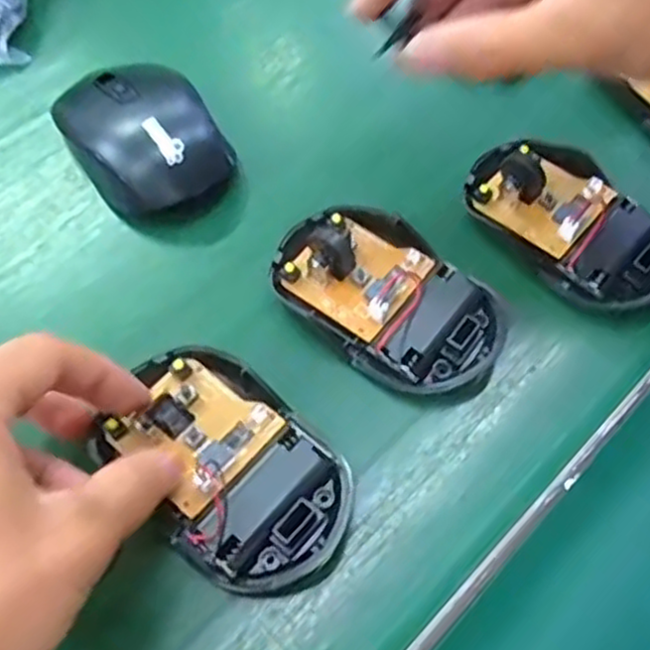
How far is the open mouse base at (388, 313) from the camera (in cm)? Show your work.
Edges: (294, 226), (484, 379)
Physical size ~ 9.5 cm
Apparent size = sqrt((484 - 294)**2 + (379 - 226)**2) = 244 px
Focal length ~ 730 px
Depth = focal length * physical size / apparent size = 730 * 9.5 / 244 = 28.4 cm
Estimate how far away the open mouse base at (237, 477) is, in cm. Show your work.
Edges: (134, 370), (328, 565)
Physical size ~ 9.5 cm
Apparent size = sqrt((328 - 134)**2 + (565 - 370)**2) = 275 px
Depth = focal length * physical size / apparent size = 730 * 9.5 / 275 = 25.2 cm
